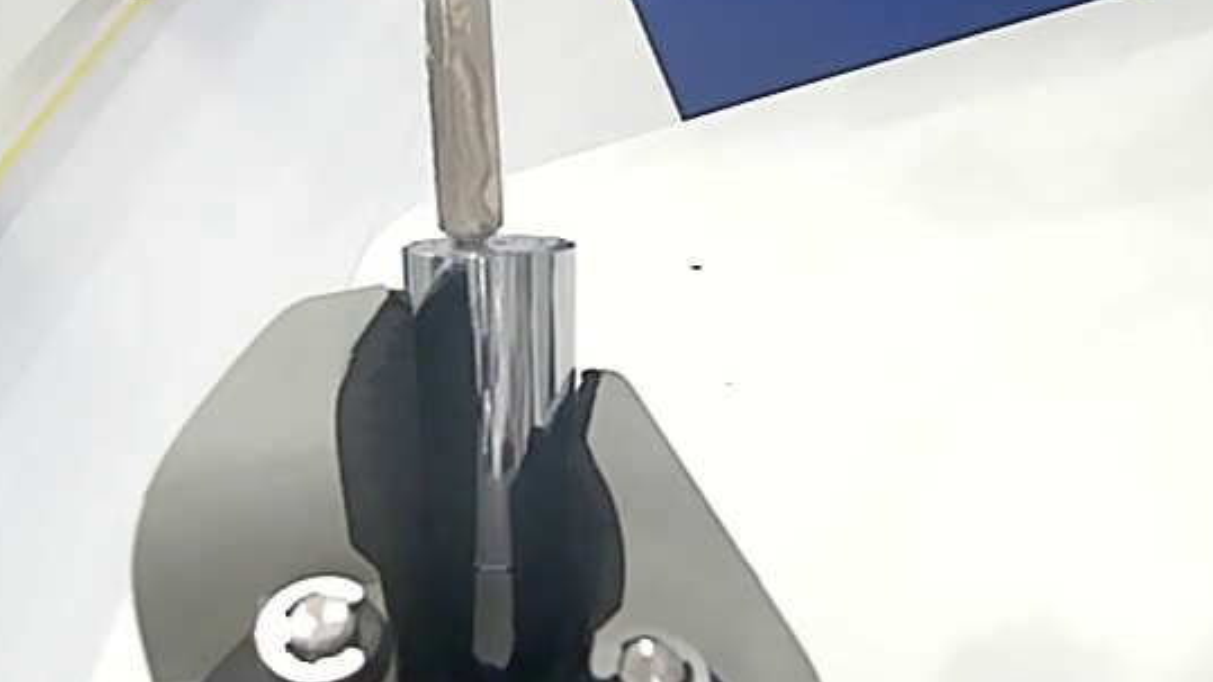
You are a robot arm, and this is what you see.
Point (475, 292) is 265 mm above the table.
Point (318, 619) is 269 mm above the table.
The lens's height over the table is 328 mm.
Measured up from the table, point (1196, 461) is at 0 mm.
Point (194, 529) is 273 mm above the table.
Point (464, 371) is 259 mm above the table.
